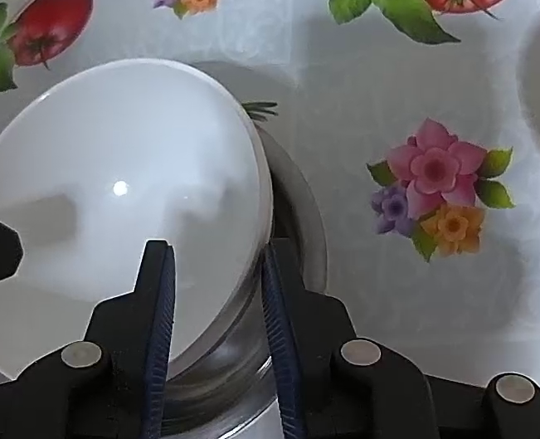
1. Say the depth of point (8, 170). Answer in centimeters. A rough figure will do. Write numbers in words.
Seventeen centimetres
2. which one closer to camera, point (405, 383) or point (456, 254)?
Point (405, 383)
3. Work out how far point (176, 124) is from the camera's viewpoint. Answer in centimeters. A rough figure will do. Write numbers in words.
Seventeen centimetres
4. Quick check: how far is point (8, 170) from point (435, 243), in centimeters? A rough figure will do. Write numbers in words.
Sixteen centimetres
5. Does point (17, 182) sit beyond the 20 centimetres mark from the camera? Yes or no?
No
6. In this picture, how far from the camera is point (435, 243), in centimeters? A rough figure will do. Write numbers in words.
Nineteen centimetres
